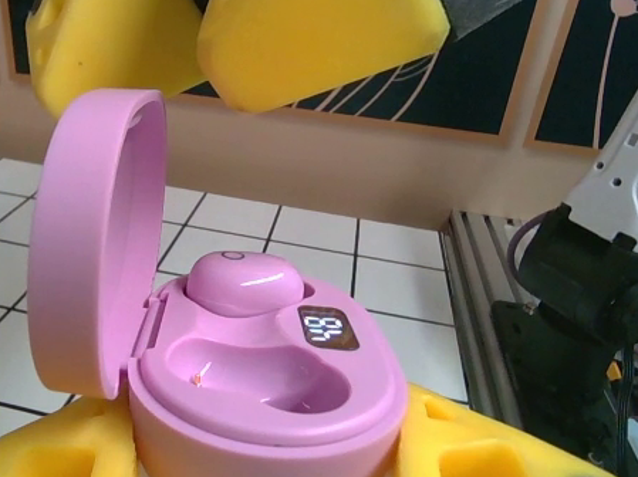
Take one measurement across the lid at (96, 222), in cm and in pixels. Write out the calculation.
True span: about 3.9 cm
Opposite edges: (78, 392), (111, 90)
Span in pixels = sqrt((111 - 78)^2 + (392 - 90)^2) = 304 px
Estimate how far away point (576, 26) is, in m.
0.63
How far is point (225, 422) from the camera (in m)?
0.06
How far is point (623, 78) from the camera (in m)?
0.64
